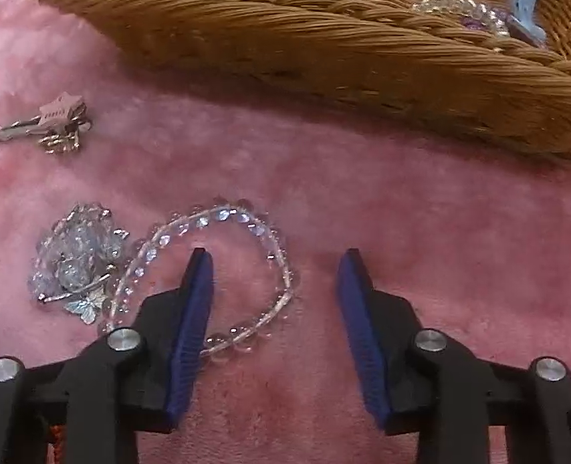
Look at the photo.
So how far away from us is the wicker basket @ column 414, row 64 in this picture? -> 10.7 centimetres.
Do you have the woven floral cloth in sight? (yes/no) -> No.
what depth is pixel column 273, row 305 at -> 12.3 centimetres.
